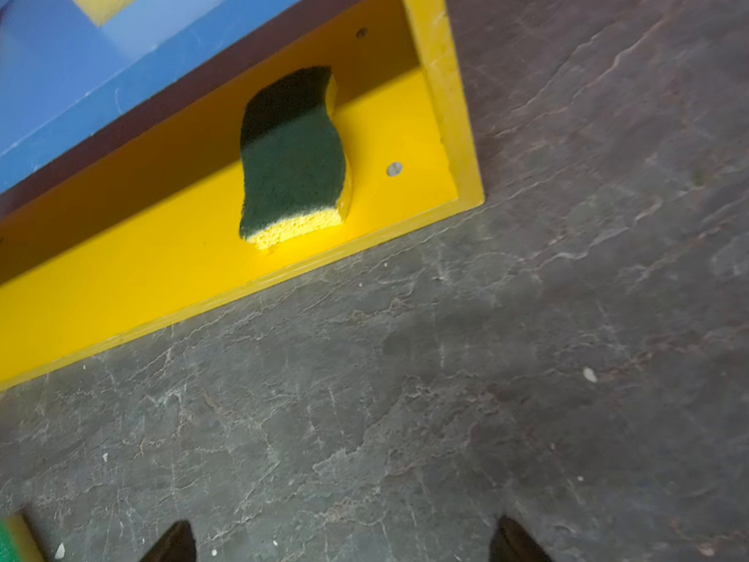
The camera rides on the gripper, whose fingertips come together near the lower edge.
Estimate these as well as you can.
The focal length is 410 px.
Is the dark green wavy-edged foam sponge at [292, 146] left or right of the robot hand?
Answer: left
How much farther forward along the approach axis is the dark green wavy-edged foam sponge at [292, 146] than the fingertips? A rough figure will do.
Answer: 21 cm
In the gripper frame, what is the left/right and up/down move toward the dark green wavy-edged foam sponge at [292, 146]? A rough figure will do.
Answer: left by 3 cm, up by 6 cm
